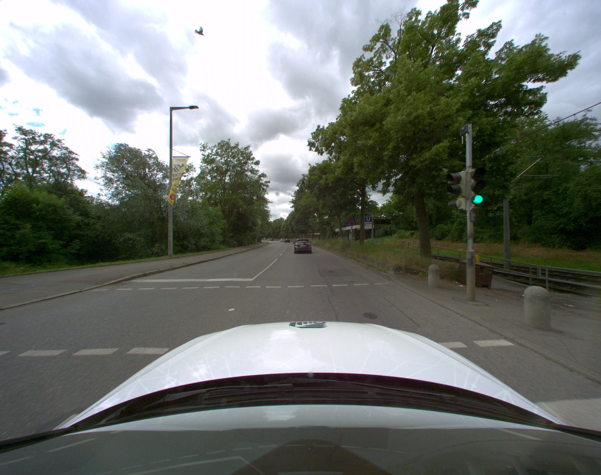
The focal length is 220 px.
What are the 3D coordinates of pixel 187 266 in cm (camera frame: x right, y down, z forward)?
(-701, 181, 1346)

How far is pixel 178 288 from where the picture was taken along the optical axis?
7.41m

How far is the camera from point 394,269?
341 inches

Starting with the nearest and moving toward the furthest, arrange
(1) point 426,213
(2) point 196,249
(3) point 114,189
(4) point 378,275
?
(4) point 378,275
(1) point 426,213
(3) point 114,189
(2) point 196,249

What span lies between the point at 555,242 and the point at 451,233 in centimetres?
1235

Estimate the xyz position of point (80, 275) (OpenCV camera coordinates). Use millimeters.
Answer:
(-9214, 1604, 9247)

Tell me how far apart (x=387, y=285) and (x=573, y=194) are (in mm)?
19705

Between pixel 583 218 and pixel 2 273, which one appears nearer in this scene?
pixel 2 273

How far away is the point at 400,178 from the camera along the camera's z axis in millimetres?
9800

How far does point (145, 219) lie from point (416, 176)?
21821 mm

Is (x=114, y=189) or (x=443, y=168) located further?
(x=114, y=189)

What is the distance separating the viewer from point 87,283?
26.2ft

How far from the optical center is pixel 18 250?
49.8ft

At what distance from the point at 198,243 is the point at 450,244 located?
99.4 ft

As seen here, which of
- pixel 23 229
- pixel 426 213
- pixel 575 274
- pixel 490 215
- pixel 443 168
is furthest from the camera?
pixel 490 215

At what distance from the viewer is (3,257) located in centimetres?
1494

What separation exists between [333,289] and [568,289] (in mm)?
10608

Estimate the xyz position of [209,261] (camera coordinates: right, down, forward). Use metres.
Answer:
(-7.13, 1.90, 16.81)

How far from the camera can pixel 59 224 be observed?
17714mm

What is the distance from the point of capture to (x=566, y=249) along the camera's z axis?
17225 mm

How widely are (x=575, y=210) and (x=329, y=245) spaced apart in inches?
802

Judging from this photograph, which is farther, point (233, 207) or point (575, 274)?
point (233, 207)

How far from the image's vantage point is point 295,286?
285 inches
